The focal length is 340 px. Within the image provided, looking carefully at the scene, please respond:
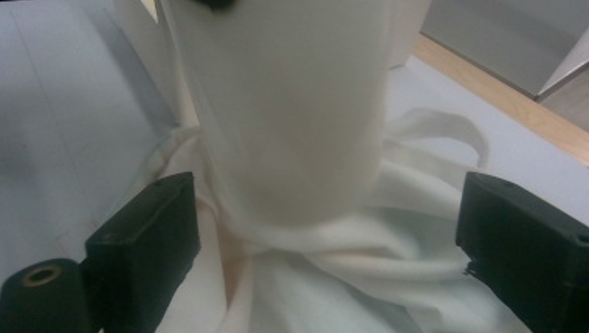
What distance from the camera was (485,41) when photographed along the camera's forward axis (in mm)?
1487

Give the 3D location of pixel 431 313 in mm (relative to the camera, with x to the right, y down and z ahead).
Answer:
(74, 79, 178)

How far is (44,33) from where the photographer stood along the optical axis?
0.36 metres

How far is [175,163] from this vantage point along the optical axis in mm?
169

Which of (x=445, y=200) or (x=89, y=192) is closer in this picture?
(x=445, y=200)

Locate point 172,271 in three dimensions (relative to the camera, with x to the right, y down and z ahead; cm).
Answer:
(-3.0, 2.6, 8.2)

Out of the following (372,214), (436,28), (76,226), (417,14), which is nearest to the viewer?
(372,214)

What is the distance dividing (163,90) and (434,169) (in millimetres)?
235

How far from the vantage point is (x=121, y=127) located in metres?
0.29

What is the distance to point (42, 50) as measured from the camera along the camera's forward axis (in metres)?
0.34

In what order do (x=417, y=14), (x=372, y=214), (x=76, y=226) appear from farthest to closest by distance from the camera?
(x=417, y=14)
(x=76, y=226)
(x=372, y=214)

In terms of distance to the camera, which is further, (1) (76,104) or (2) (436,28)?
(2) (436,28)

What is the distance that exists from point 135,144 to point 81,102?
0.07 m

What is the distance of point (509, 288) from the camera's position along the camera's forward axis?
7.9 cm

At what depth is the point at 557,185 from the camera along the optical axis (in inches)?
11.67

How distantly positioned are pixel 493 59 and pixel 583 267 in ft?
5.71

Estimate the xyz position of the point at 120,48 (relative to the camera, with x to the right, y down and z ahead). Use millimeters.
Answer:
(-187, -126, 362)

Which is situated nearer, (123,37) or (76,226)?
(76,226)

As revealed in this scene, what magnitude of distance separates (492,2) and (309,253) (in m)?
1.63

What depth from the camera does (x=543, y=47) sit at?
1363 mm

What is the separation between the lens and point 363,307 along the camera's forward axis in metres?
0.20

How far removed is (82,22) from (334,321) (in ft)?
1.36

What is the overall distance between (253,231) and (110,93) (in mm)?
224
